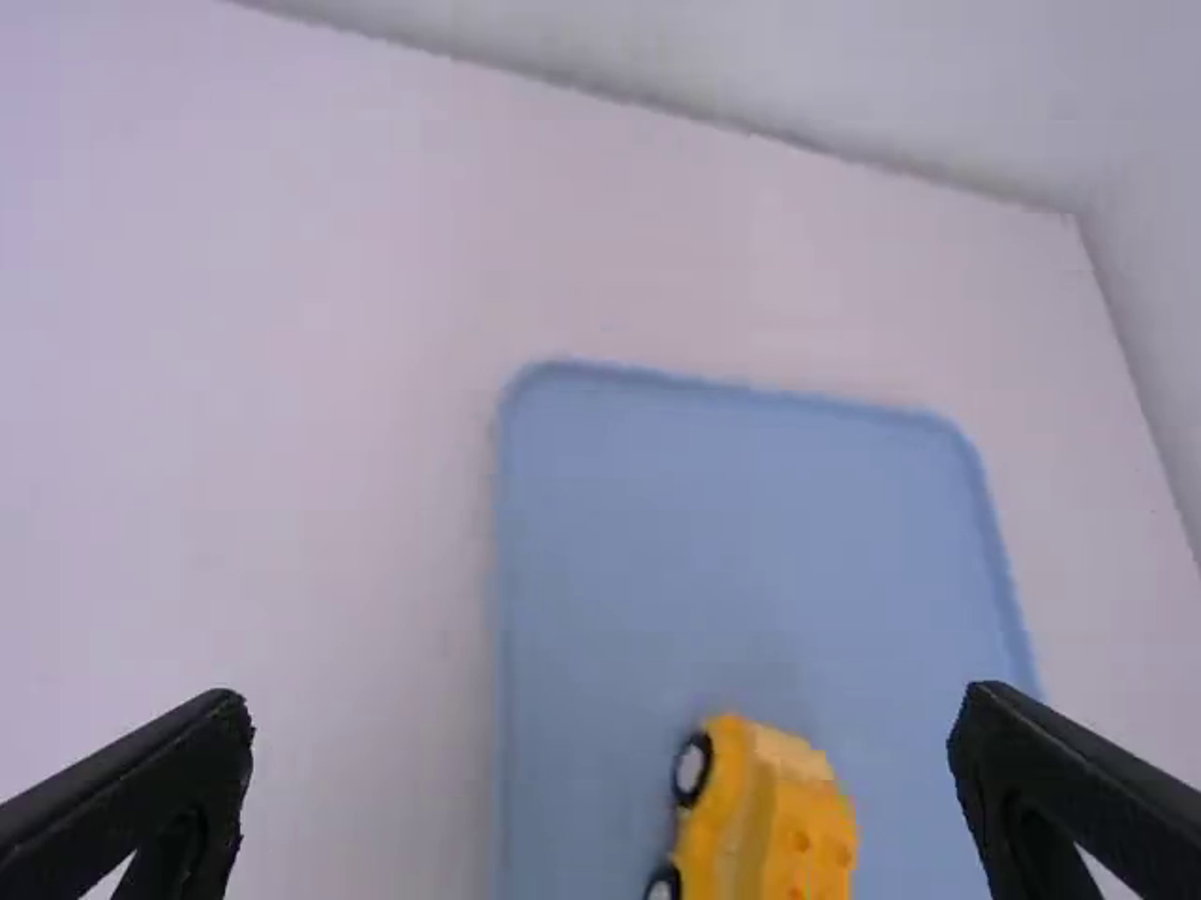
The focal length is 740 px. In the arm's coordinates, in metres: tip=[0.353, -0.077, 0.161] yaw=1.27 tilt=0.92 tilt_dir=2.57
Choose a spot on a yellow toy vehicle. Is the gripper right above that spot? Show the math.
Yellow toy vehicle: at (764, 825)
Going straight down, the gripper lands at: (425, 767)
Gap right in the image: about 0.106 m
Gap up in the image: about -0.020 m
Image right, in the arm's axes = (cos(yaw), sin(yaw)) = (cos(1.27), sin(1.27)) = (0.296, 0.955)
Image up, in the arm's axes = (-sin(yaw), cos(yaw)) = (-0.955, 0.296)
Move = gap right * image right + gap up * image up = 0.106 * (0.296, 0.955) + (-0.020) * (-0.955, 0.296) = (0.050, 0.095) m
Goal = tip + move = (0.353, -0.077) + (0.050, 0.095) = (0.403, 0.018) m
Distance to move = sqrt(0.050^2 + 0.095^2) = 0.107 m
Lined up (within 0.02 m)? 0.107 >= 0.02, so no
